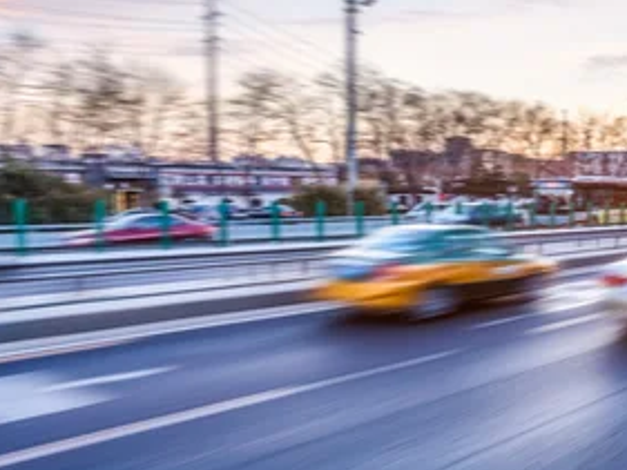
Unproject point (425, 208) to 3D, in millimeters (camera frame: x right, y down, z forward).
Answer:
(5722, -1371, 39684)

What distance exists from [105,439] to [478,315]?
24.4 ft

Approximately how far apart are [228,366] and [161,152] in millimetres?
55962

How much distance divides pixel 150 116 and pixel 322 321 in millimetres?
51239

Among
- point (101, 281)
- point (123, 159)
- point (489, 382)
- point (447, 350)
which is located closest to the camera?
point (489, 382)

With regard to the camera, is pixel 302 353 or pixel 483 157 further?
pixel 483 157

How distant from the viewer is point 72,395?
7.55 m

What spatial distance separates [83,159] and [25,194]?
2107 cm

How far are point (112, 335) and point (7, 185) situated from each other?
90.6 feet

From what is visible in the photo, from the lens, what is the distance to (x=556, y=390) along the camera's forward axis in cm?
703

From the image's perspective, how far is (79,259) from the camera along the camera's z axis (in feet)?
73.0

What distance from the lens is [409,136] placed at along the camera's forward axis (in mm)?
71673

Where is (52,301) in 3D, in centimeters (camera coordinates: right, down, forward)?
(-354, 94, 1154)

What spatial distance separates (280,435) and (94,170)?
50.9 m

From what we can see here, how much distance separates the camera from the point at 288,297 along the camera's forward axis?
14.0m

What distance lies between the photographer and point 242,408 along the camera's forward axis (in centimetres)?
682

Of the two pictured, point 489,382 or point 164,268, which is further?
point 164,268

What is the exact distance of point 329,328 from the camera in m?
11.2

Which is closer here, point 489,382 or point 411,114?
point 489,382

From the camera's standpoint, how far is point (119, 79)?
5557 cm

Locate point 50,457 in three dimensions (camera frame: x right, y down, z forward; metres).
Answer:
(-1.76, 1.53, 5.65)

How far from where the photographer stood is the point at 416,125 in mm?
71485

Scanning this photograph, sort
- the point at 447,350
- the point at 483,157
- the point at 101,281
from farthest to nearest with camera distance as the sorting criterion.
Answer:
the point at 483,157 > the point at 101,281 > the point at 447,350
